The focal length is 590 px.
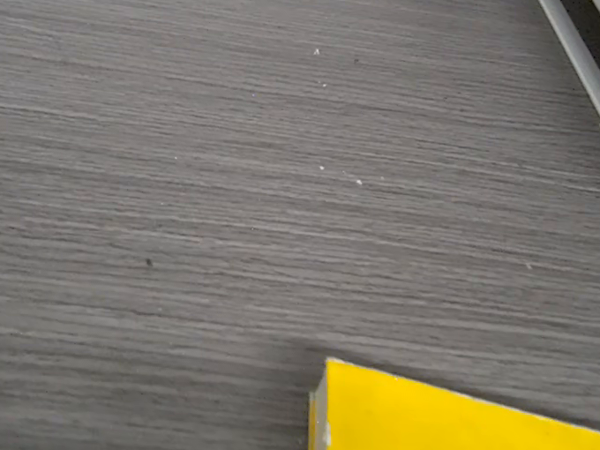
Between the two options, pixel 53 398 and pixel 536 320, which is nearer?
pixel 53 398

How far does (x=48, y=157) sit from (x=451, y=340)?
15.0cm

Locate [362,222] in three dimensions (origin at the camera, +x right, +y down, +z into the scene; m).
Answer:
(0.020, -0.001, 0.229)

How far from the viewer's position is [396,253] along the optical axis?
8.90 inches

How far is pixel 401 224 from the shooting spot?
0.771 feet

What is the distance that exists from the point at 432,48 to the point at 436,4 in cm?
3.8

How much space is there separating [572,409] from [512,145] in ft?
0.365

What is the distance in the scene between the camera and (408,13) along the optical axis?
322 millimetres

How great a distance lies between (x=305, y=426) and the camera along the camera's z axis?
177 mm

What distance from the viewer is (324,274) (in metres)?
0.210

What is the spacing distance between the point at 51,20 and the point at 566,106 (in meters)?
0.241

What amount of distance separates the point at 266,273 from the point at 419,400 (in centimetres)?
6.0

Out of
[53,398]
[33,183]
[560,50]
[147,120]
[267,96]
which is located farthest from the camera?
[560,50]

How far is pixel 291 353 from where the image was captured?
0.620 ft

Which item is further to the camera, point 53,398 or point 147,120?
point 147,120

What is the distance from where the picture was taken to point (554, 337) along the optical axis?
226mm

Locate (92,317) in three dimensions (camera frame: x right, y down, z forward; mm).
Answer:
(-64, 26, 173)

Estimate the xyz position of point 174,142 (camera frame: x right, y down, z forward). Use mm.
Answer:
(-49, -30, 223)

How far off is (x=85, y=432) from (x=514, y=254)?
167 millimetres

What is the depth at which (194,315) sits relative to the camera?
0.185 meters

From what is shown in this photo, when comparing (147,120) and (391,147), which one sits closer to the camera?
(147,120)

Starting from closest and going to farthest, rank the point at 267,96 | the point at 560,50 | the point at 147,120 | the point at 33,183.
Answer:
the point at 33,183 → the point at 147,120 → the point at 267,96 → the point at 560,50

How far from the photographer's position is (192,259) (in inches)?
7.74
